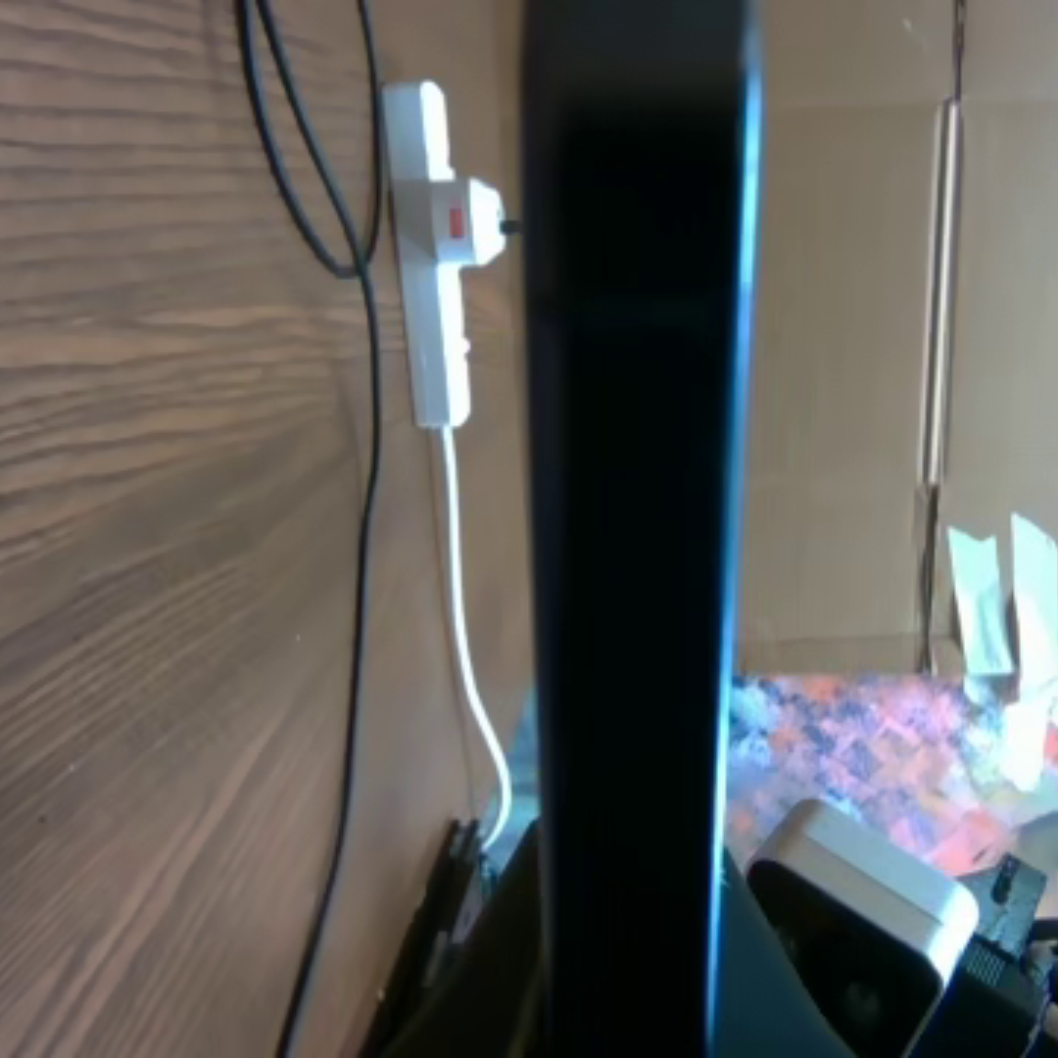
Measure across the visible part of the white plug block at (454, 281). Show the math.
Physical span ≈ 20.2 cm
Endpoints: (435, 86), (468, 414)
Span in pixels = √((468 − 435)² + (414 − 86)²) = 330 px
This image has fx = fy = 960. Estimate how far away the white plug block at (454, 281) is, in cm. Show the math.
Distance from the camera = focal length × physical span / span in pixels = 960 × 20.2 / 330 = 58.8 cm
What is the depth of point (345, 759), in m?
0.47
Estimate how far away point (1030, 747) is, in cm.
110.7
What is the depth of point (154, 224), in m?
0.30
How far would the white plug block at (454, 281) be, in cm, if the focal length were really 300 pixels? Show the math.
Distance from the camera = focal length × physical span / span in pixels = 300 × 20.2 / 330 = 18.4 cm
